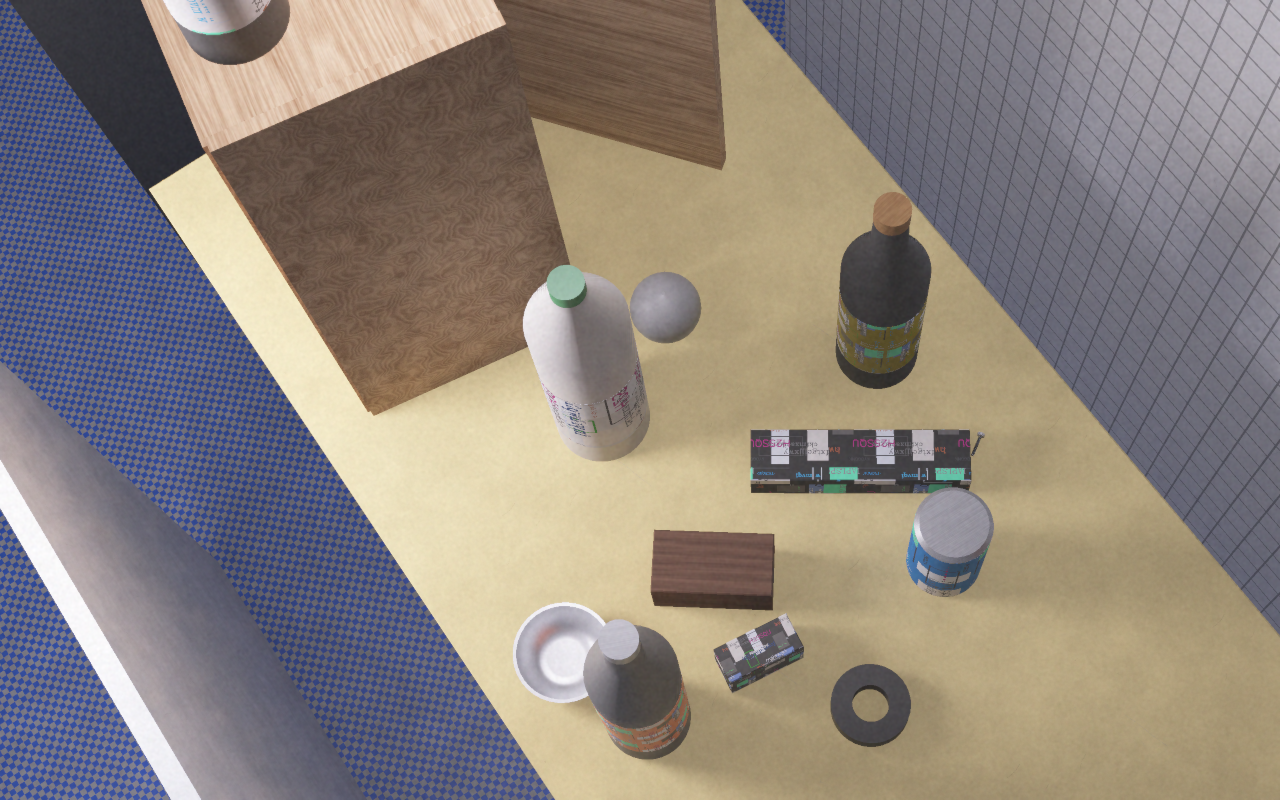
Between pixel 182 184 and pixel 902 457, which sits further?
pixel 182 184

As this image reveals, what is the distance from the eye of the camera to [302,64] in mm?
1285

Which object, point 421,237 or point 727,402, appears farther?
point 727,402

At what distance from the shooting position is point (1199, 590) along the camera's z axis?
1.65 meters

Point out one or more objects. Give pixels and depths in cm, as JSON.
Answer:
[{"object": "bottle", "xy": [588, 363], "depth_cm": 150.8}, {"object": "box", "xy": [759, 653], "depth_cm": 161.1}]

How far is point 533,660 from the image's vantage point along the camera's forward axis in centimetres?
166.3

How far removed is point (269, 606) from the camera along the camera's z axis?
106.09 inches

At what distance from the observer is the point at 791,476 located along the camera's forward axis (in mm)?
1670

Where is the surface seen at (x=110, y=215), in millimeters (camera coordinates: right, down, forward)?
(-830, -289, 2934)

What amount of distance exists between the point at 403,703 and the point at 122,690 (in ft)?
3.66

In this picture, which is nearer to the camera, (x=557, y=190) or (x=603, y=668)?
(x=603, y=668)

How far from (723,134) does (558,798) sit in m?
0.63

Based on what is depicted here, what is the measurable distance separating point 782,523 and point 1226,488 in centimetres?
63.3

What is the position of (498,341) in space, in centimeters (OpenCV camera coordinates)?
(-13.1, -5.4, 173.6)

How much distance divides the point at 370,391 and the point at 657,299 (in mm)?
276

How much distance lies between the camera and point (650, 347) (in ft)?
5.79

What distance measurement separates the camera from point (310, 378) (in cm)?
178.1

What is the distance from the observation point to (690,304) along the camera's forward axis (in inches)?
67.63
